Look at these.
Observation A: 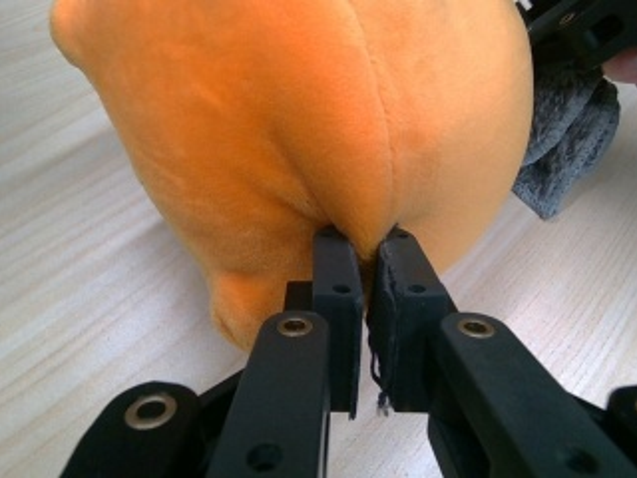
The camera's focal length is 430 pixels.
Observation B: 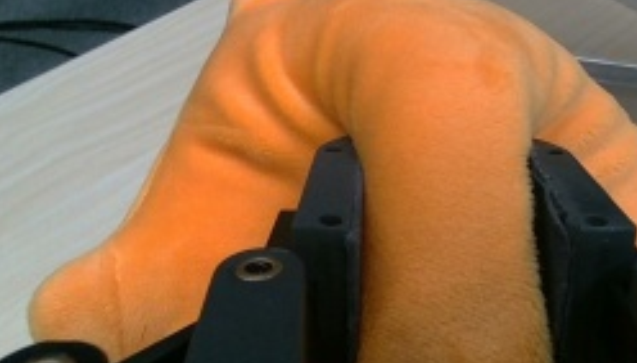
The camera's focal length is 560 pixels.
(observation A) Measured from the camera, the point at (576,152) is 18 centimeters away.
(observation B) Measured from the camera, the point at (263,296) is 7 centimeters away.
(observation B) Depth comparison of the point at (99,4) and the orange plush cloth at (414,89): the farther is the point at (99,4).
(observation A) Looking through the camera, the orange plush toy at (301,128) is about 9 centimeters away.
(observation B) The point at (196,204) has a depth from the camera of 14 centimeters.
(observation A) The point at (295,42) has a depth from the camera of 7 centimeters.
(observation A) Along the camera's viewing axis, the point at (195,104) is 8 centimeters out.
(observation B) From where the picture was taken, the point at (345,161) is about 10 centimeters away.
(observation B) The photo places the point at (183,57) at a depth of 42 centimeters.
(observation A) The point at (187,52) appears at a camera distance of 8 centimeters.
